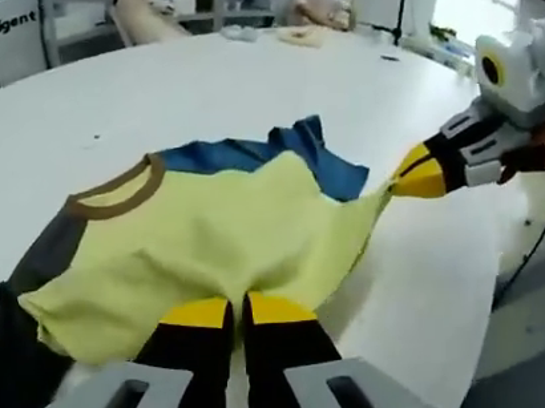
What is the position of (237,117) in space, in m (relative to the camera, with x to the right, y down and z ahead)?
(-0.061, -0.152, 0.478)

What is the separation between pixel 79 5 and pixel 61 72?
1.467m

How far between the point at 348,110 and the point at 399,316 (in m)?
0.448

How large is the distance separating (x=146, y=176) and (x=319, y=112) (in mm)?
362

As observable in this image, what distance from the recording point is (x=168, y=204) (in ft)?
0.991

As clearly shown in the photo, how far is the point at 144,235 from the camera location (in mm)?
265

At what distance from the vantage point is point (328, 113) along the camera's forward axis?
541 millimetres

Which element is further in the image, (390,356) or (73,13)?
(73,13)

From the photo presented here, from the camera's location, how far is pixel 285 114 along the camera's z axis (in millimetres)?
507

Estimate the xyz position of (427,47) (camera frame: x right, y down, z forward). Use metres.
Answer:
(1.807, -1.653, 2.454)

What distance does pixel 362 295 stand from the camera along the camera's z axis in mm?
254

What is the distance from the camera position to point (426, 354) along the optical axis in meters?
0.209

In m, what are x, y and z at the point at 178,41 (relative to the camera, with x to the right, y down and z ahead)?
(-0.346, -0.612, 0.900)

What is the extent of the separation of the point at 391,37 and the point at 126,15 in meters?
1.694

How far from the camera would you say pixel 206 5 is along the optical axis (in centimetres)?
222.5

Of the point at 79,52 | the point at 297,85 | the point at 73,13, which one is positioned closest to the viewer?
the point at 297,85

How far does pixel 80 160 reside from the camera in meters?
0.335

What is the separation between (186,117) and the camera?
0.456 m

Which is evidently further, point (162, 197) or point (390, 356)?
point (162, 197)

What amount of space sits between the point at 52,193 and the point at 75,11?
2.036m

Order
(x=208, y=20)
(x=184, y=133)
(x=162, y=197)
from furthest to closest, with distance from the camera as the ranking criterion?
(x=208, y=20)
(x=184, y=133)
(x=162, y=197)

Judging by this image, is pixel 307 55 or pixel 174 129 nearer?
pixel 174 129

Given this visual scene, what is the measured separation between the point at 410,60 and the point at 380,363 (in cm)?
151.8
